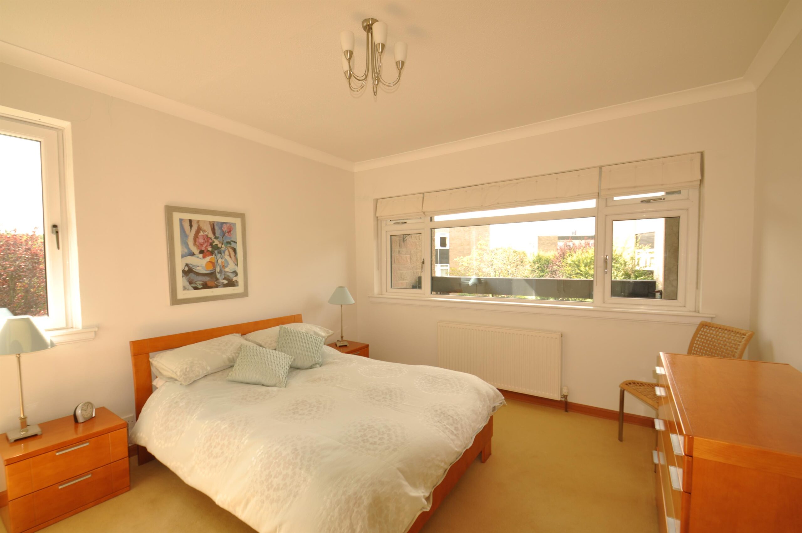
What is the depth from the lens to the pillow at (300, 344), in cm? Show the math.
Edge pixels: (276, 347), (322, 347)
True size parallel to the image plane ≈ 39.6 cm
Size in pixels = 322 - 276 = 46 px
Focal length ≈ 330 px
Depth = focal length · true size / size in pixels = 330 · 39.6 / 46 = 284.1 cm
